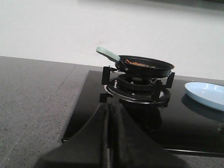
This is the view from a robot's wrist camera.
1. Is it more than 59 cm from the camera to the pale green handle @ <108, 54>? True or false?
false
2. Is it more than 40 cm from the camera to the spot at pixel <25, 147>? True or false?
false
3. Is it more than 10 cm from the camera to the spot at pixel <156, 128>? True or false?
true
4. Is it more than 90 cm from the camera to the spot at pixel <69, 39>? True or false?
false
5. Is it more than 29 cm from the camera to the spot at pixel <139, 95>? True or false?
true
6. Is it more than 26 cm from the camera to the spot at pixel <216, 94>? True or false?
true
